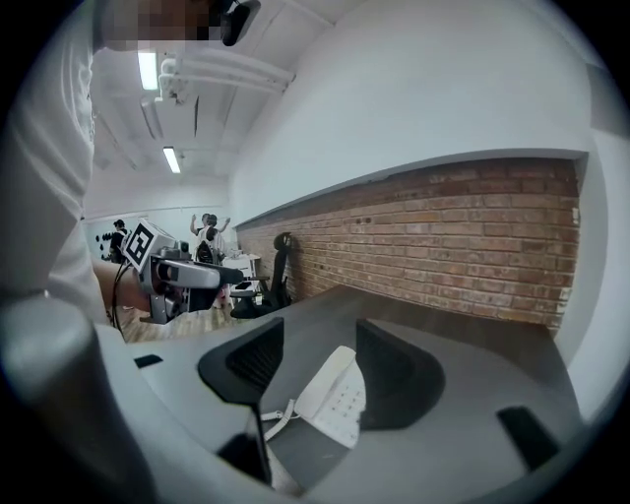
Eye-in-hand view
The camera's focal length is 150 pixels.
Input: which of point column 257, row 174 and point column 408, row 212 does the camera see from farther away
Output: My answer is point column 257, row 174.
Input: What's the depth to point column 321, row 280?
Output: Point column 321, row 280 sits about 1.27 metres away.
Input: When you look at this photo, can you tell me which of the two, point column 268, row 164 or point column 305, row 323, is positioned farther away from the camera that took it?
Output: Point column 268, row 164 is the farther one.
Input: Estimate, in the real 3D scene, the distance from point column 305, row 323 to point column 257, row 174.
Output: Around 2.02 metres, point to point.
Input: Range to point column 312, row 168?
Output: About 0.98 metres from the camera.
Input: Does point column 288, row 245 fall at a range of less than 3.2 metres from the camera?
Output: Yes
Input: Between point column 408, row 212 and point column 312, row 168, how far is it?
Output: Looks like 0.70 metres.
